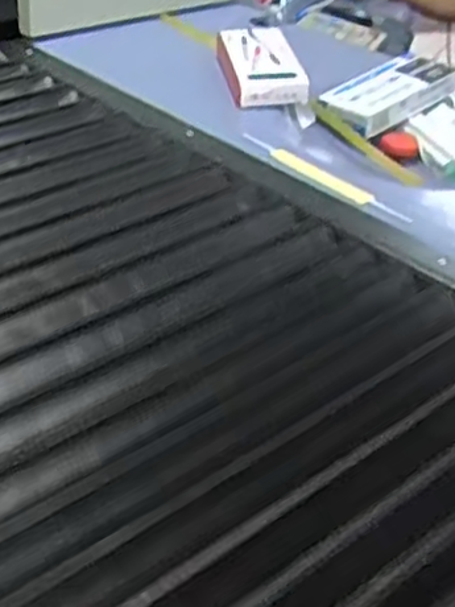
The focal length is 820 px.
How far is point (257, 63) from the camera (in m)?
0.873
